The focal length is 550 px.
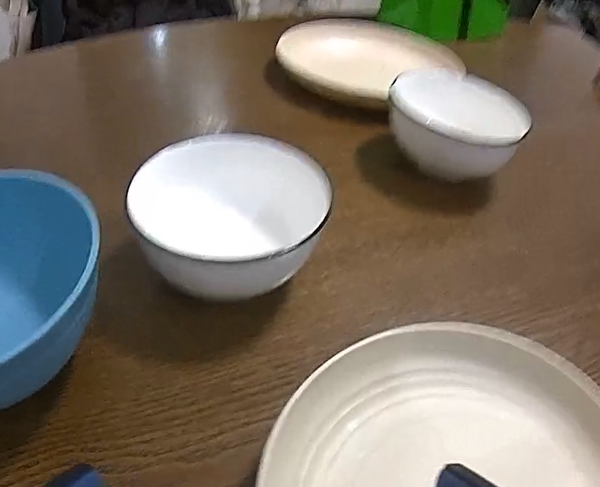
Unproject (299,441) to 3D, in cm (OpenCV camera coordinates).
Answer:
(0.0, 9.1, 24.2)

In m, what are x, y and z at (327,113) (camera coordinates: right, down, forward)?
(0.027, -0.128, 0.527)

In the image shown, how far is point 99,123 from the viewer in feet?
1.595

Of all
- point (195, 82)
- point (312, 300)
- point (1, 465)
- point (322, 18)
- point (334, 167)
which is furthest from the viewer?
point (322, 18)

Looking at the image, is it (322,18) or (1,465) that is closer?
(1,465)

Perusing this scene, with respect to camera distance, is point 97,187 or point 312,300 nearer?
point 312,300

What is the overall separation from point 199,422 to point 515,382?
17.6 cm

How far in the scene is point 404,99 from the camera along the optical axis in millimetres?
456

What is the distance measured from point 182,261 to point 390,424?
136 mm

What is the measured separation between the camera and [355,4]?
287.0 cm

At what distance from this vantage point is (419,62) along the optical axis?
2.052 ft

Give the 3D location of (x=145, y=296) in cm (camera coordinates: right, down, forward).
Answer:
(-9.6, 3.2, 33.4)

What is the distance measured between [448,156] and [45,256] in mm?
302

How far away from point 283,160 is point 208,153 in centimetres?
5.0

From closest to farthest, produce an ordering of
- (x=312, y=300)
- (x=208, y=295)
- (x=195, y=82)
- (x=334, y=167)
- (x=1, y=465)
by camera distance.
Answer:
(x=1, y=465) → (x=208, y=295) → (x=312, y=300) → (x=334, y=167) → (x=195, y=82)

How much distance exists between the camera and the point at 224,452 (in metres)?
0.261

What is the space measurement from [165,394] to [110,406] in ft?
0.102

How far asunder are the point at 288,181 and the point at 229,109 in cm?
19.5

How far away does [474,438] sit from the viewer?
0.878ft

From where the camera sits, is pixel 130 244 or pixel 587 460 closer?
pixel 587 460

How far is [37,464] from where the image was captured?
24.3cm

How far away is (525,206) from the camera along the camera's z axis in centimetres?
45.3

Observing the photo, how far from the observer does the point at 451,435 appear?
10.54 inches
